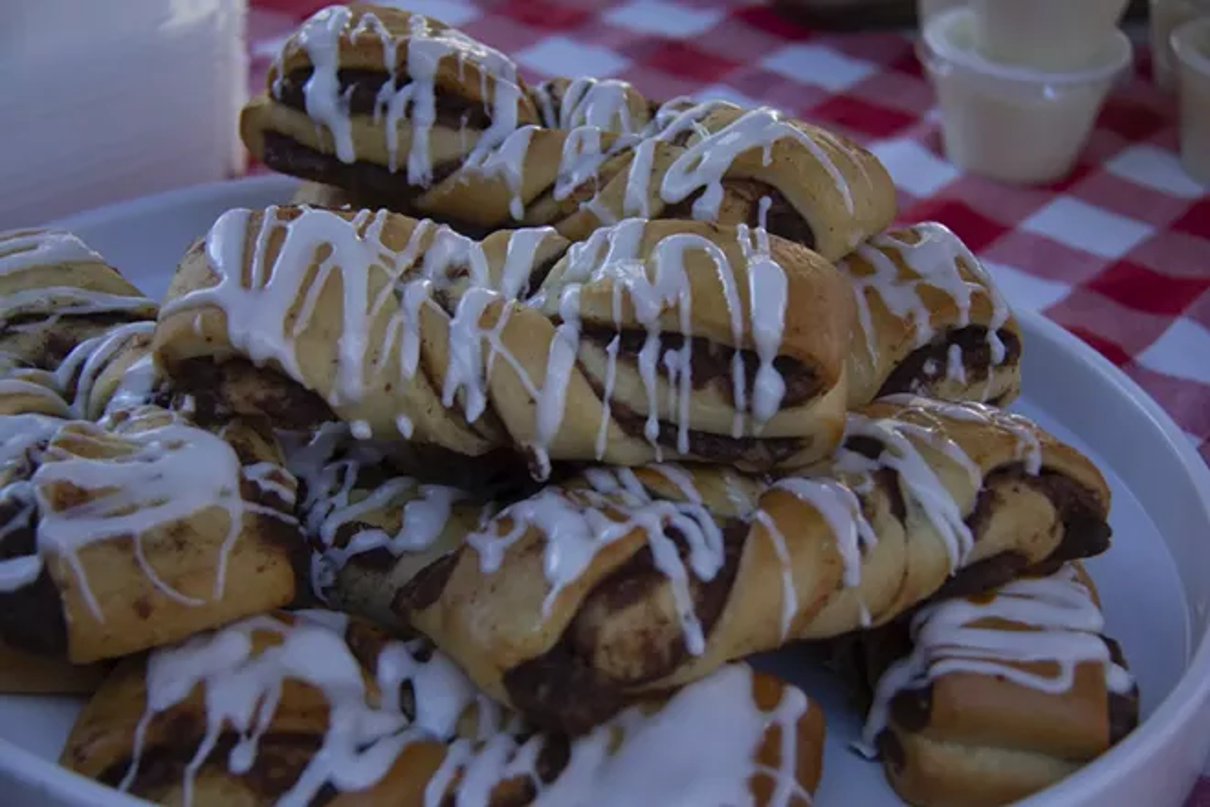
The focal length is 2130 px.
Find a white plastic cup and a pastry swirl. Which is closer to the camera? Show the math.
White plastic cup: at (1012, 105), depth ≈ 66.6 cm
Pastry swirl: at (747, 554), depth ≈ 39.5 cm
Comparison: 39.5 < 66.6
Closer to the camera: pastry swirl
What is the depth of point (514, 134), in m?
0.48
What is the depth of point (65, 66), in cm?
54.9
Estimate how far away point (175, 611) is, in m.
0.39
